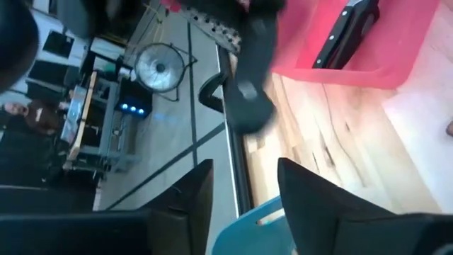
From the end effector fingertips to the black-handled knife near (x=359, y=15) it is eleven inches.
